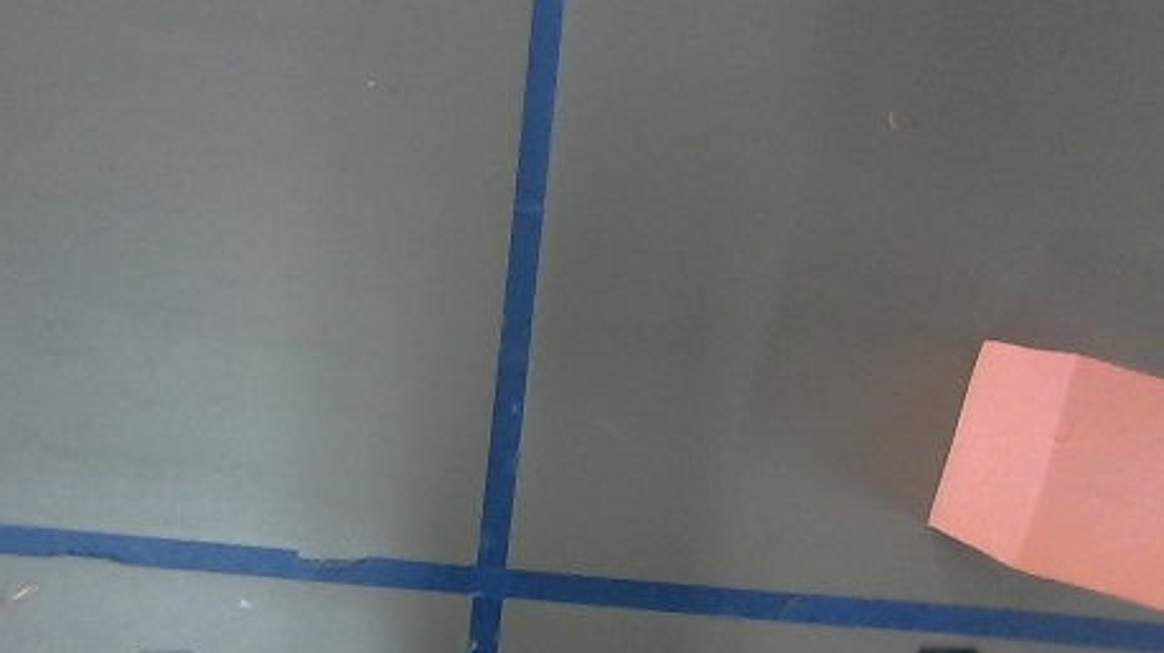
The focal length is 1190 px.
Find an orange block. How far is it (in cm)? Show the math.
Location: (1096, 473)
Opposite edges: (1068, 583), (1129, 371)
Size in the image = √((1129 − 1068)² + (583 − 371)²) = 221 px
Real size ≈ 6.1 cm
Depth = focal length × real size / size in the image = 1190 × 6.1 / 221 = 32.8 cm
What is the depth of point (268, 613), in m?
0.392
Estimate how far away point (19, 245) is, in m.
0.379
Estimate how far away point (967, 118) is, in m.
0.376
